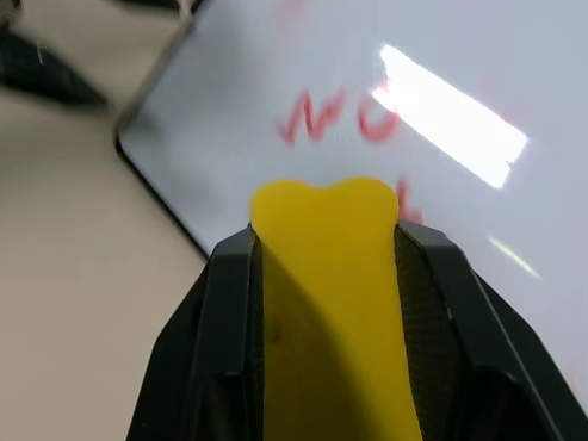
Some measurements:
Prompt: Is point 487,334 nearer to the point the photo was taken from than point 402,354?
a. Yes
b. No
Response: a

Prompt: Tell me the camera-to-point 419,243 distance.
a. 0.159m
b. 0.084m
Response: b

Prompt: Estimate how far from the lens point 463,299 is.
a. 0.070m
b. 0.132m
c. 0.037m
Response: a

